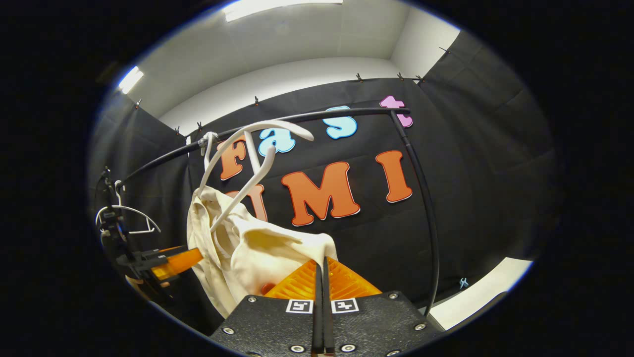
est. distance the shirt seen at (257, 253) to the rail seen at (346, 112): 13.1 inches.
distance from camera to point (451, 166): 30.5 inches.
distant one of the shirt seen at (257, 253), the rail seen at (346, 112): The rail.
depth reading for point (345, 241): 31.9 inches.
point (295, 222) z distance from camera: 33.8 inches.
